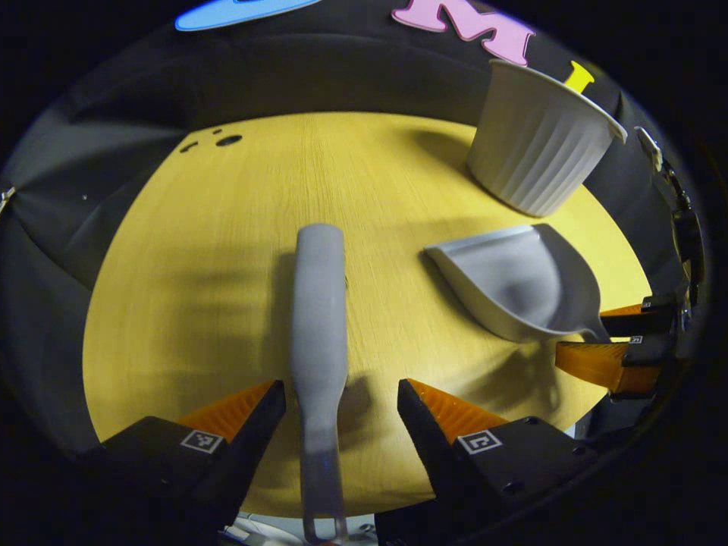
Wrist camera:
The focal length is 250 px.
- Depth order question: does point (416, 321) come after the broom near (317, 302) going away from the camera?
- yes
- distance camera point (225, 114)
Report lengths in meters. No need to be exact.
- It's 0.36 meters away.
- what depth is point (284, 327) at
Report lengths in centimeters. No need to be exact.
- 18 centimeters, roughly.
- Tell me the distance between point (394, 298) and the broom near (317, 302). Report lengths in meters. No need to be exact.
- Roughly 0.08 meters in a straight line.
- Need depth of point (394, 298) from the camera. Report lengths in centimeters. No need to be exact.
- 20 centimeters or so.
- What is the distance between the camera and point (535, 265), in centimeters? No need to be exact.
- Its depth is about 25 centimeters.
